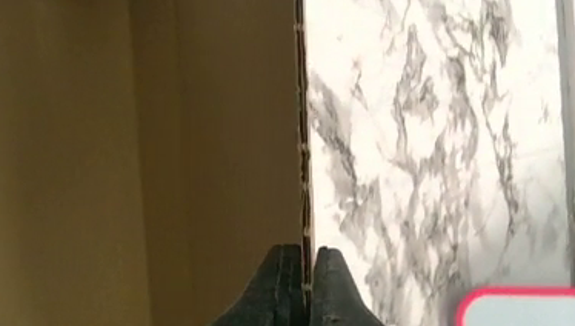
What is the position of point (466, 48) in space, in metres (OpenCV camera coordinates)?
(0.141, -0.090, 0.515)

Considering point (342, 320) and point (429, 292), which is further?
point (429, 292)

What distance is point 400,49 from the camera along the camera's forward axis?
0.482 meters

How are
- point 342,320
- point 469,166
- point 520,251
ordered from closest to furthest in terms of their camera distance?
point 342,320 < point 469,166 < point 520,251

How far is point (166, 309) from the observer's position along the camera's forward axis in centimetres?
36.9

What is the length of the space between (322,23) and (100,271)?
8.30 inches

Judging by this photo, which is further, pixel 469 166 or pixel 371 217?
pixel 469 166

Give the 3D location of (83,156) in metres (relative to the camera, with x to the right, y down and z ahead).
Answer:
(-0.110, -0.004, 0.372)

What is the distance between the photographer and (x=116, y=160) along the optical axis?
1.247 feet

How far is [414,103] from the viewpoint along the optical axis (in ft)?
1.614

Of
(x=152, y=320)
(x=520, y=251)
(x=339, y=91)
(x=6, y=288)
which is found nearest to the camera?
(x=6, y=288)

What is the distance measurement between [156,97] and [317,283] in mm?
258

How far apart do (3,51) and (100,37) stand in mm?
49

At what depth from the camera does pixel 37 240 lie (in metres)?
0.364

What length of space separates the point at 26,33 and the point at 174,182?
0.110 metres

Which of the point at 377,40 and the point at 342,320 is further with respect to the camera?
the point at 377,40

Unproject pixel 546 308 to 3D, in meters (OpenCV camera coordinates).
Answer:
(0.190, 0.107, 0.475)

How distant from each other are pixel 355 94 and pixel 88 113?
0.603 feet

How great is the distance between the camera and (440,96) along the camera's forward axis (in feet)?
1.654

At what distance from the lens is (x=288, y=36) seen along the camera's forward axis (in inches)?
6.23

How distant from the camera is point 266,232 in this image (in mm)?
189

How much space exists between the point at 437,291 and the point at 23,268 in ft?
0.994

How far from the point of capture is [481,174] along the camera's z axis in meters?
0.532
